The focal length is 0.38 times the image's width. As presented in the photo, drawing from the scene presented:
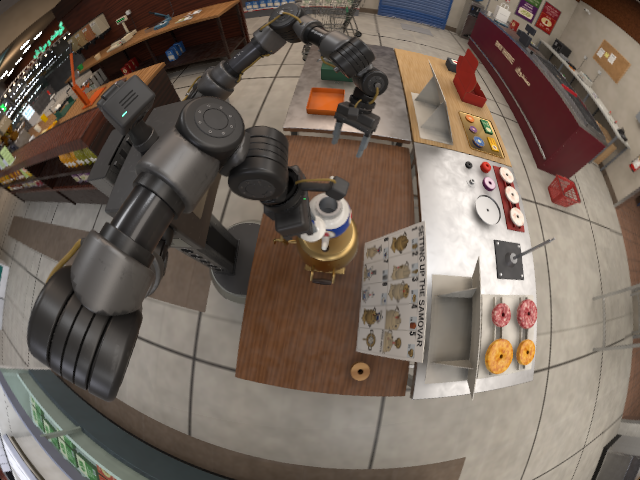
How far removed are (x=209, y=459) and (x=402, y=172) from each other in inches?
91.03

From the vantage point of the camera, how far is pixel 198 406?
1.286 metres

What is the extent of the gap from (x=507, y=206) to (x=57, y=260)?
423.1cm

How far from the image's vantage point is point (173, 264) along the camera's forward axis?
5.416 feet

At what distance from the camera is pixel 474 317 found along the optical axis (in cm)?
69.6

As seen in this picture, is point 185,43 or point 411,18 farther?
point 411,18

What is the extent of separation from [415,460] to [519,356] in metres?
1.209

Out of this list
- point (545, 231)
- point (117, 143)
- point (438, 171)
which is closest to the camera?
point (117, 143)

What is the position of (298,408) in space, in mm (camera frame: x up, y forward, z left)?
(-1107, 1309, 141)

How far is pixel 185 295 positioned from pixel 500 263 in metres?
1.961

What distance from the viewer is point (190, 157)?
0.186m

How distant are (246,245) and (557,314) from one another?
280.4 cm

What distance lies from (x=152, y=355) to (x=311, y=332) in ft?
4.911

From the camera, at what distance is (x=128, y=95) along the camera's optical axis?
0.274m

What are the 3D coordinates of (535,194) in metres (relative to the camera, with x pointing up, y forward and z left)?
(0.496, 1.847, -2.350)

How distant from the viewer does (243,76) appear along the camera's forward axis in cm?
246.4

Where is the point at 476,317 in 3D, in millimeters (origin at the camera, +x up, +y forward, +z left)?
(-250, 634, -504)

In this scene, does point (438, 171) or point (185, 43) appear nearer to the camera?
point (438, 171)

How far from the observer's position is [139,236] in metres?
0.164

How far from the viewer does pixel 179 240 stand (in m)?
0.573

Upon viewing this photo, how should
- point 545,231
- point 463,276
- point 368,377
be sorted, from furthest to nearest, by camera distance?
point 545,231 → point 463,276 → point 368,377

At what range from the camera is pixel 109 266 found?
0.134 metres

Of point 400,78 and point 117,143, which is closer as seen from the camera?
point 117,143
